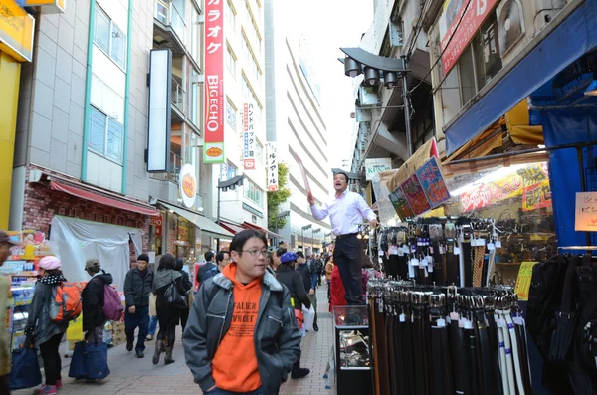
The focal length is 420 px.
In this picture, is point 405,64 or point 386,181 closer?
point 386,181

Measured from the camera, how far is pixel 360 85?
17781 millimetres

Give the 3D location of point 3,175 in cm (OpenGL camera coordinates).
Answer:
(-600, 44, -851)

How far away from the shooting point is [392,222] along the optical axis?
26.4ft

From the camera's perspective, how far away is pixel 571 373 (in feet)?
9.57

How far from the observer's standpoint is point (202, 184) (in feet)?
71.1

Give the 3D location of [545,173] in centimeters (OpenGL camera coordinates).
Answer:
(333, 32, -564)

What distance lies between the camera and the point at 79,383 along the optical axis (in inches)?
237

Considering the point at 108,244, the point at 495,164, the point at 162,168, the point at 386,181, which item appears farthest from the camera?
the point at 162,168

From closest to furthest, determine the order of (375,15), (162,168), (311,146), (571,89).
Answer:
(571,89) → (162,168) → (375,15) → (311,146)

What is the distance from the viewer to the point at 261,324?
2561 mm

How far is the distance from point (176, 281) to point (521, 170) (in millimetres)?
5790

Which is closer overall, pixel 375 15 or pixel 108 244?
pixel 108 244

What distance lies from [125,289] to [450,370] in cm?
642

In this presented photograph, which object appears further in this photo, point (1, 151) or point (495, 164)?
point (1, 151)

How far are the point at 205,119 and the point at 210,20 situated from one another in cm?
517

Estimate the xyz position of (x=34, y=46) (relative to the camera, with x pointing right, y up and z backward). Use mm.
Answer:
(-5807, 3325, -9203)

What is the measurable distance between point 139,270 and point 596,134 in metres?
7.43

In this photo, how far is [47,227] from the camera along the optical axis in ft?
30.4

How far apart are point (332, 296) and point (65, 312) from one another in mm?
3617

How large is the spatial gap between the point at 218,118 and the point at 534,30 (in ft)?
53.7

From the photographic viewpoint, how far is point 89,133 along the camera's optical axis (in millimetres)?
11148

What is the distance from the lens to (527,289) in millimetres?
4980
